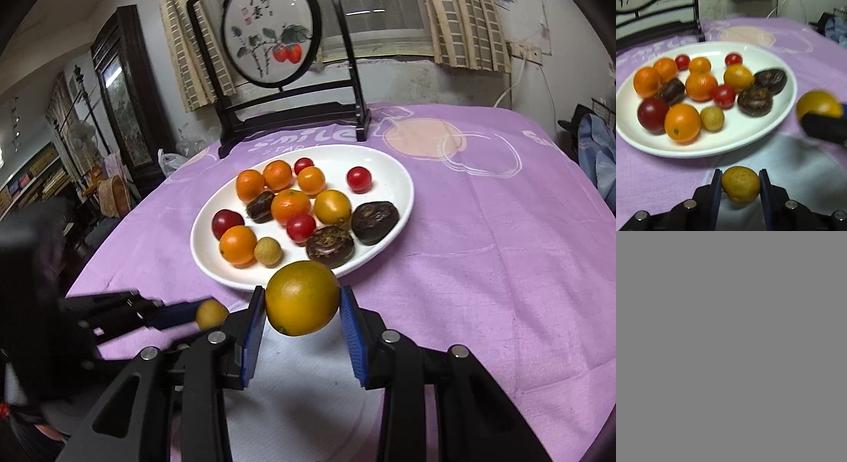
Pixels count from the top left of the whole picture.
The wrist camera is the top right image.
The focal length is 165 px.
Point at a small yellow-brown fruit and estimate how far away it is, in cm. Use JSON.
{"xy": [740, 188], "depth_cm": 10.1}
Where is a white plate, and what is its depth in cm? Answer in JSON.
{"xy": [638, 133], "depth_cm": 16.3}
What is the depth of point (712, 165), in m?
0.158
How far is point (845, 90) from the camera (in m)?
0.253
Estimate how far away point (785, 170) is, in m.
0.157
